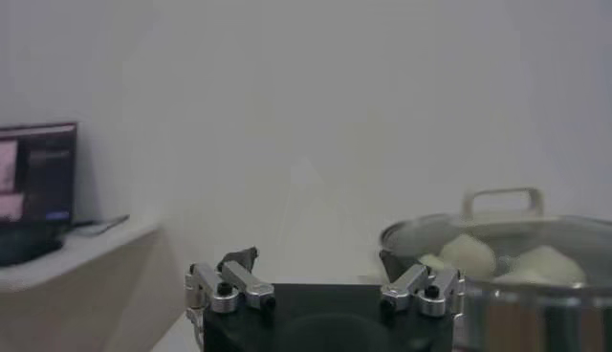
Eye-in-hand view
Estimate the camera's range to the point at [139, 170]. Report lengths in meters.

0.768m.

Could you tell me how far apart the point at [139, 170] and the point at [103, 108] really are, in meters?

0.176m.

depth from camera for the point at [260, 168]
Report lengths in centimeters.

74.6cm.

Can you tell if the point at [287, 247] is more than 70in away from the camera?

No.

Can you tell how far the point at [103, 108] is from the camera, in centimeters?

76.7cm.

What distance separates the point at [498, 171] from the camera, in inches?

27.2in.

